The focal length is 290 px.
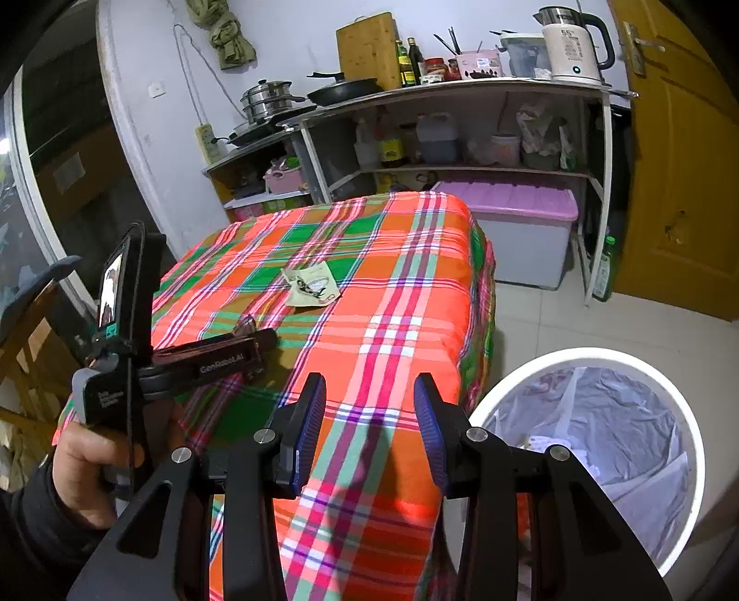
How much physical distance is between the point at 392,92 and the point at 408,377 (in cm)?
80.9

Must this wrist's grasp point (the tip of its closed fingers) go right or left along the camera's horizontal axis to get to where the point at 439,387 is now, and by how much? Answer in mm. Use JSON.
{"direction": "right", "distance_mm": 47}

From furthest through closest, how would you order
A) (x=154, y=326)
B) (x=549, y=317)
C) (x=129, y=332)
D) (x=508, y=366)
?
(x=549, y=317)
(x=508, y=366)
(x=154, y=326)
(x=129, y=332)

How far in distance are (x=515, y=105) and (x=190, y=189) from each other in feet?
5.228

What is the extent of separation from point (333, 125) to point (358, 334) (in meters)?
1.143

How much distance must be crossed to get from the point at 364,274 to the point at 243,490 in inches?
10.24

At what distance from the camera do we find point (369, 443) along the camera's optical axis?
0.161 metres

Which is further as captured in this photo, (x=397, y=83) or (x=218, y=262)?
(x=397, y=83)

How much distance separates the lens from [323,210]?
0.482m

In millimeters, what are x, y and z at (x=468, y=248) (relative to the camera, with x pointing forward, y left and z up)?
(320, -120, 74)

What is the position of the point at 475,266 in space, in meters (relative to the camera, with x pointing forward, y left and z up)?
(0.332, -0.134, 0.054)

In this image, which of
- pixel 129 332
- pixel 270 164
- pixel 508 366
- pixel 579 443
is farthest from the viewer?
pixel 270 164

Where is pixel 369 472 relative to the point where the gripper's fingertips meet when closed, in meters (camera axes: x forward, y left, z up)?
(0.017, 0.000, -0.057)

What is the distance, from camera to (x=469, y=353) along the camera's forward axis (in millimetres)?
231

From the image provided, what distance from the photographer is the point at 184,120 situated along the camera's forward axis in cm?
99.3

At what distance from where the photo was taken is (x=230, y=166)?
1.280m

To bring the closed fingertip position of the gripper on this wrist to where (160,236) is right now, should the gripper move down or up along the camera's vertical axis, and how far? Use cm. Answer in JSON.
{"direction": "up", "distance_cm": 8.3}

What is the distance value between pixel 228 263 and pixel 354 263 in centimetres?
24.7

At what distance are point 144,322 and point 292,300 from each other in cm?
15.9

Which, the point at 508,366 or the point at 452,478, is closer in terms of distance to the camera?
the point at 452,478

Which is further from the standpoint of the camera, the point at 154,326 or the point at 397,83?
the point at 397,83

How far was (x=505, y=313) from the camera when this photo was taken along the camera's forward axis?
2.920ft

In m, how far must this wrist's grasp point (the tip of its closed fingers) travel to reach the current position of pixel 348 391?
0.069

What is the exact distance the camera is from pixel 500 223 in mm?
813

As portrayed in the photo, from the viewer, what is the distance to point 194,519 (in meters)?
0.048

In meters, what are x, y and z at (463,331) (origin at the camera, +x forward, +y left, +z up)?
(0.223, -0.078, -0.017)

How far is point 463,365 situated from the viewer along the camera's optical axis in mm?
214
